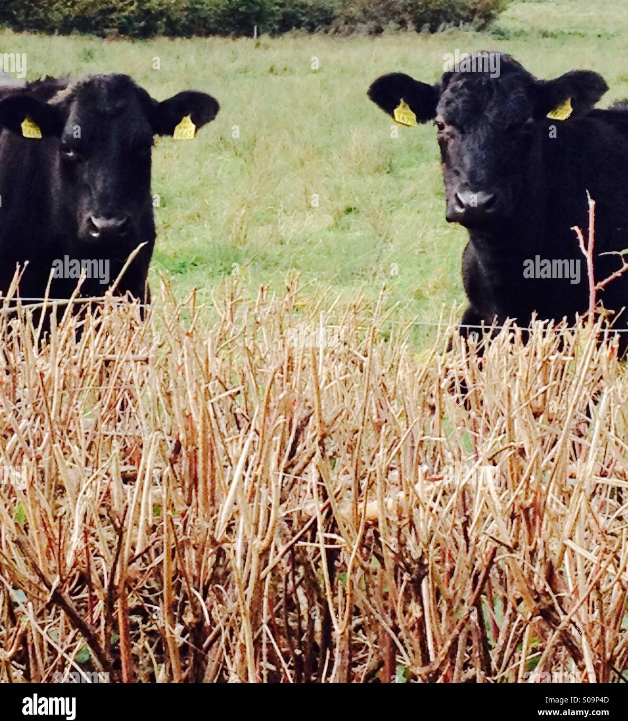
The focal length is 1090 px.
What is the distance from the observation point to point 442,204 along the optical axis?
4.77m

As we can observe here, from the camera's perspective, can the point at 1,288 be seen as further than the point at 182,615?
Yes

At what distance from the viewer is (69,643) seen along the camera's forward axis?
6.07 feet

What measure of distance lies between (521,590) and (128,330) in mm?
1326

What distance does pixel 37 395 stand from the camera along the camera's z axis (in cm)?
226

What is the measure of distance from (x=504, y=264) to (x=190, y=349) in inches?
123

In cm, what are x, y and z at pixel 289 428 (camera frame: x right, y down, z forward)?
(-5, 14, 216)

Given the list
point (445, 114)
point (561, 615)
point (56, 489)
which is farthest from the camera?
point (445, 114)

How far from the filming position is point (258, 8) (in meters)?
4.62

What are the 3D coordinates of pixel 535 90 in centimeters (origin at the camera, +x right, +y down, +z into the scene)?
(97, -118, 477)

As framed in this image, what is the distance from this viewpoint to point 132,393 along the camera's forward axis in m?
2.60

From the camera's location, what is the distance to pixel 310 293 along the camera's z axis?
14.9ft

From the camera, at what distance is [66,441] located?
6.43ft

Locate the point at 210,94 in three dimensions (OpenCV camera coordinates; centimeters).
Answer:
(-47, -120, 493)

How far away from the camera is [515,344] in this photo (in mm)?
2628

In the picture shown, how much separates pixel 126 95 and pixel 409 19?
130 cm

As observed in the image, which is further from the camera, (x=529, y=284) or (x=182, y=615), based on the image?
(x=529, y=284)

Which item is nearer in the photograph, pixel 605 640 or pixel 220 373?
pixel 605 640

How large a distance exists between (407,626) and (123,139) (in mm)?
3436

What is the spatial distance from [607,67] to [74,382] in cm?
343

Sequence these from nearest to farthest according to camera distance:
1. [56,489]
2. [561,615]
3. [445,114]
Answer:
1. [561,615]
2. [56,489]
3. [445,114]

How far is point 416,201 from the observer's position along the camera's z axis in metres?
4.84
